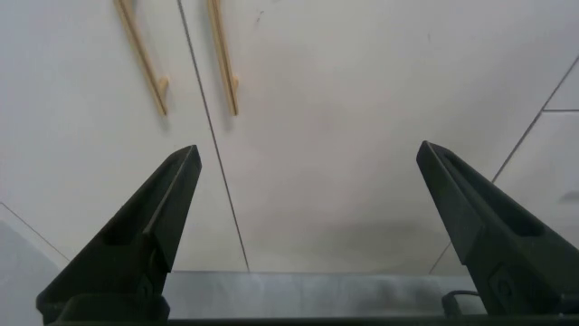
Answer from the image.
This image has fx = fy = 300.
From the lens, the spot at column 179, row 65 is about 29.7 centimetres away.
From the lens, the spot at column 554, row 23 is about 26.3 centimetres away.
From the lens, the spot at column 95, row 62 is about 29.5 centimetres away.
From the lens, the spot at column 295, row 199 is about 45.6 centimetres away.
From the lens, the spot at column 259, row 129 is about 35.6 centimetres away.
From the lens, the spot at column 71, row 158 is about 39.5 centimetres away.
